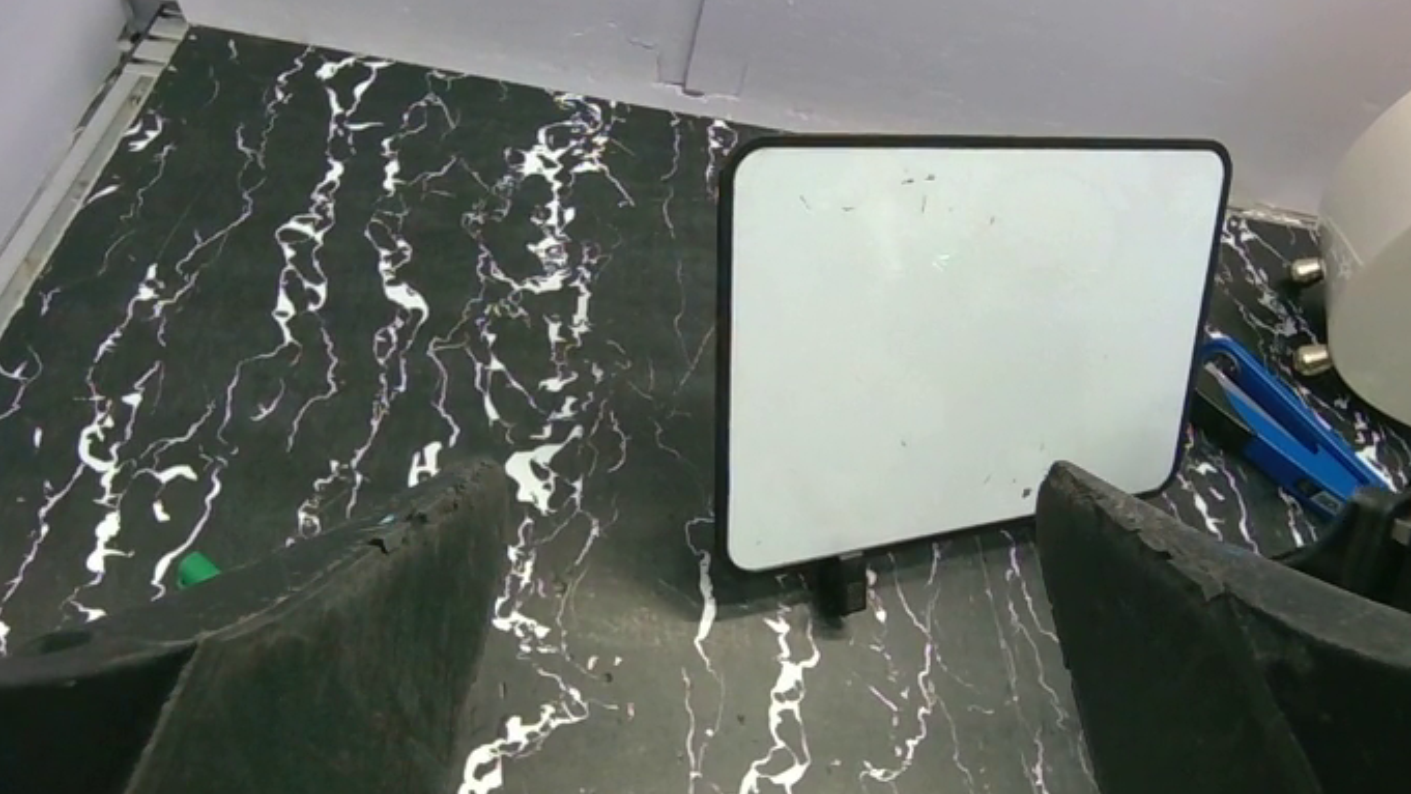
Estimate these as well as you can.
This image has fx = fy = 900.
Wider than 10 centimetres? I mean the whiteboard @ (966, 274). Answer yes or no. Yes
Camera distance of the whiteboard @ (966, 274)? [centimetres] Roughly 43.5 centimetres from the viewpoint.
